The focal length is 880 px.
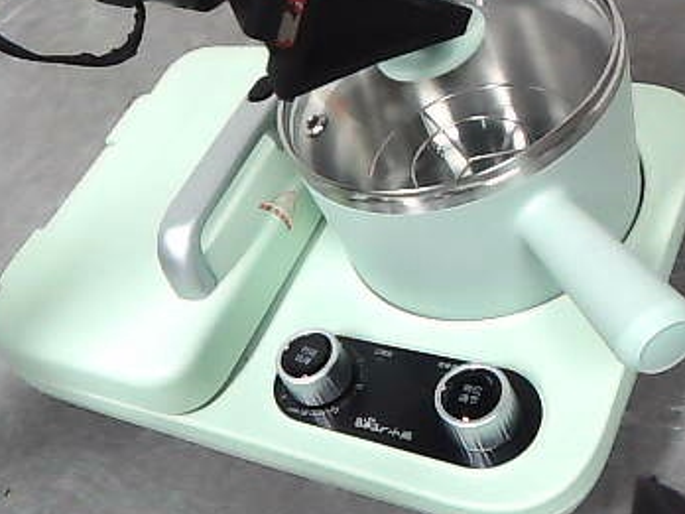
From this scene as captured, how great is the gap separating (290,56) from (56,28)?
652 millimetres

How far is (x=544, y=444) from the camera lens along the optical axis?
371 millimetres

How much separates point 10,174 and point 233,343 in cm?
41.3

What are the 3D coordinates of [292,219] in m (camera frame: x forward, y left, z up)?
(0.482, 0.027, 0.020)

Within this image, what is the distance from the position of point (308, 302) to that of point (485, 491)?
0.148m

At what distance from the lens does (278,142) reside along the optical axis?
484 millimetres

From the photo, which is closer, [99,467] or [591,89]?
[591,89]

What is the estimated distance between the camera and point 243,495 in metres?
0.472

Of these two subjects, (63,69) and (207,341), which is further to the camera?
(63,69)

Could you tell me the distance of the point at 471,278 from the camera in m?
0.399

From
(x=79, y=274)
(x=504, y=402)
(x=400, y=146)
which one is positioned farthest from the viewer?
(x=79, y=274)

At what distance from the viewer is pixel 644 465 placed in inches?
16.06

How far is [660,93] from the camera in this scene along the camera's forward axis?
0.477 metres

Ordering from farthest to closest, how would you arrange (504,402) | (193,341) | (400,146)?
(193,341) > (400,146) > (504,402)

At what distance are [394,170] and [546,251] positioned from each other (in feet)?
0.269

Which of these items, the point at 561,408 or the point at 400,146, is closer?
the point at 561,408

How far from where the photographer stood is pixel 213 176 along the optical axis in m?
0.452

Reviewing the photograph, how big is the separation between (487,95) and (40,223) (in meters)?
0.435

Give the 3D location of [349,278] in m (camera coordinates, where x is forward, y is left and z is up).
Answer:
(0.469, -0.004, -0.012)

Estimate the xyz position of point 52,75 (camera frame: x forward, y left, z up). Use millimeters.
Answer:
(859, 281, 175)

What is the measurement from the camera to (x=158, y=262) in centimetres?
48.1

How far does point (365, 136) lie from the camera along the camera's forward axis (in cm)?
41.0
